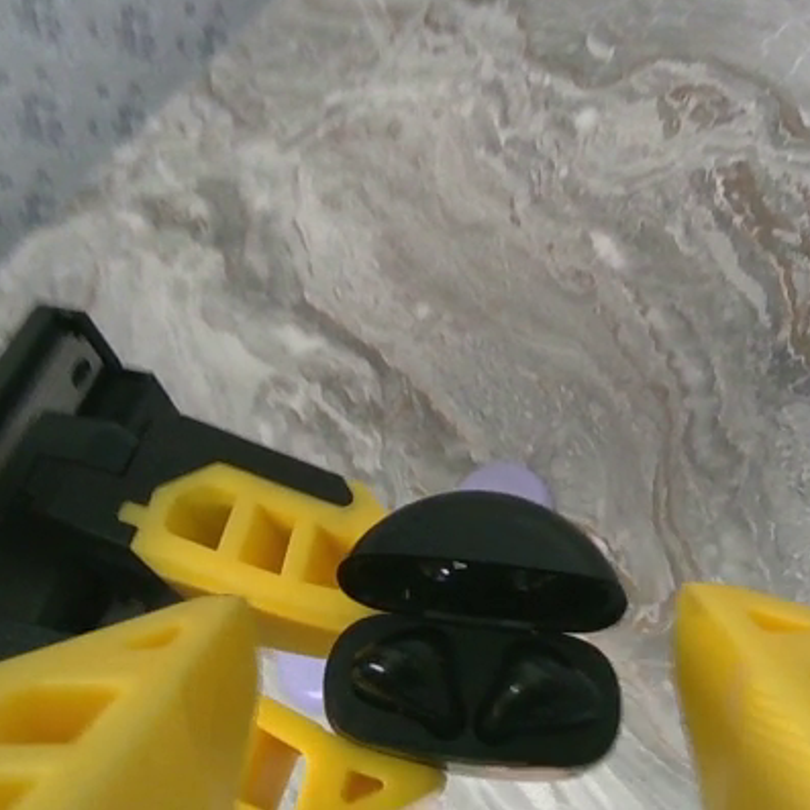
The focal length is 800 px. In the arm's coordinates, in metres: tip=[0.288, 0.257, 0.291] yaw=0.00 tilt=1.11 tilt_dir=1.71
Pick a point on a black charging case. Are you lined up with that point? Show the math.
Black charging case: pixel (476, 733)
Going straight down, the gripper lands at: (529, 691)
Error right in the picture ≈ -0.010 m
Error up in the picture ≈ -0.005 m
Picture right, in the arm's axes = (cos(yaw), sin(yaw)) = (cos(0.00), sin(0.00)) = (1.000, 0.000)
Picture up, in the arm's axes = (-sin(yaw), cos(yaw)) = (0.000, 1.000)
Move = error right * picture right + error up * picture up = -0.010 * (1.000, 0.000) + (-0.005) * (0.000, 1.000) = (-0.010, -0.005) m
Target = tip + move = (0.288, 0.257) + (-0.010, -0.005) = (0.278, 0.252) m
Length of the move = sqrt((-0.010)^2 + (-0.005)^2) = 0.011 m
Lined up (within 0.02 m)? 0.011 < 0.02, so yes
